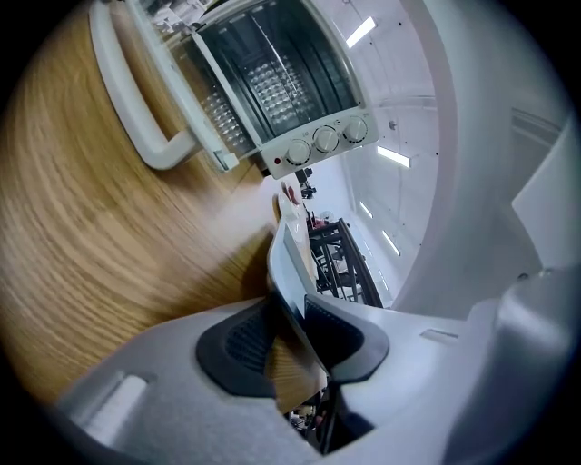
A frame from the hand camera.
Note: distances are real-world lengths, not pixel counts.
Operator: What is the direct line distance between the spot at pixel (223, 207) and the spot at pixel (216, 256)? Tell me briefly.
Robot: Close to 2.4 inches.
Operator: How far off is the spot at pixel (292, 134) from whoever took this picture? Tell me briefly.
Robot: Close to 9.5 inches.
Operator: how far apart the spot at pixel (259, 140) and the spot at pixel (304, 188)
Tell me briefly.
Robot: approx 121.6 inches
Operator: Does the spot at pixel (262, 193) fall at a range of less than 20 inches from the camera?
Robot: Yes
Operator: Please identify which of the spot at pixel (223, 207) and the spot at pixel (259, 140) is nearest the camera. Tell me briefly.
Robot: The nearer one is the spot at pixel (223, 207).
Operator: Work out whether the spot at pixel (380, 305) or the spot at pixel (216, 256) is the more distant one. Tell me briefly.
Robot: The spot at pixel (380, 305) is further.
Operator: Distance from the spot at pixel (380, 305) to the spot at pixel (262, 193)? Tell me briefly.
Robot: Just about 32.7 inches.
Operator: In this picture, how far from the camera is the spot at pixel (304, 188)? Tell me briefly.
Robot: Maybe 125.7 inches.
